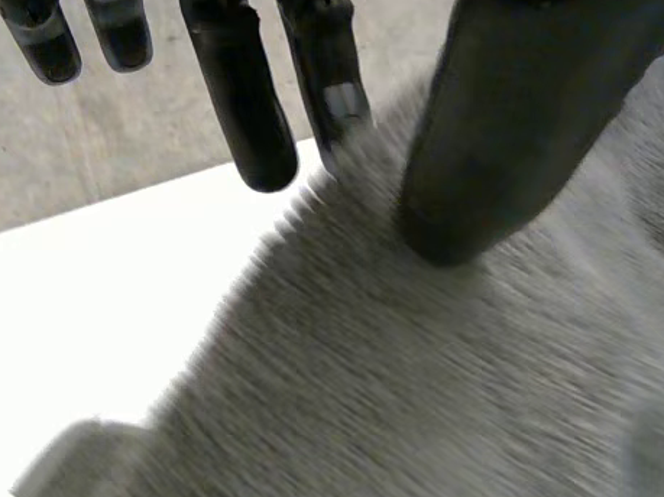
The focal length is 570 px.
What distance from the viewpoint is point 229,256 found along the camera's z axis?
0.473 m

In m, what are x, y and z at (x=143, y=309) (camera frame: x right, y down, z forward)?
(-0.136, 0.045, 0.405)

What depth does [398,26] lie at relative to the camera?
0.871m

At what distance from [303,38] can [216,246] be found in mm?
369

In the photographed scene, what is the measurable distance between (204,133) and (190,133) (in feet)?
0.067

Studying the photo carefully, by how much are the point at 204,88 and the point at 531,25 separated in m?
0.691

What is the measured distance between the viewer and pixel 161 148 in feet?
2.279

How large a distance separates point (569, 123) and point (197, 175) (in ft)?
2.227

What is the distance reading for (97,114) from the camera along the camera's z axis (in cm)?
63.7

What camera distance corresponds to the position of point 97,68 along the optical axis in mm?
623

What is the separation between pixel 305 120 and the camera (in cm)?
81.4

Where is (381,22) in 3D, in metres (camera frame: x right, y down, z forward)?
(0.073, -0.341, 0.847)

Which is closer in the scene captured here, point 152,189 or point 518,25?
point 518,25

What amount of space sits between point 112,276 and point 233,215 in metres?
0.144

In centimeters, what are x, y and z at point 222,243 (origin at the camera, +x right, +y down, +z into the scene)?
(-9.8, -0.5, 49.8)

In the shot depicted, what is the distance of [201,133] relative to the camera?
0.722 m

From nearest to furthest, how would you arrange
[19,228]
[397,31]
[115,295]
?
[115,295]
[19,228]
[397,31]

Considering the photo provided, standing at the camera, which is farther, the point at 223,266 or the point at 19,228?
the point at 19,228

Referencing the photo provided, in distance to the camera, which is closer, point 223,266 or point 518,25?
point 518,25

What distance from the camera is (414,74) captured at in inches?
36.10

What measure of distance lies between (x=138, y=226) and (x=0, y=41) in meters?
0.239

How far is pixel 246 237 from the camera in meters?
0.505

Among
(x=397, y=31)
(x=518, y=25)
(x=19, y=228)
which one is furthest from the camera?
(x=397, y=31)
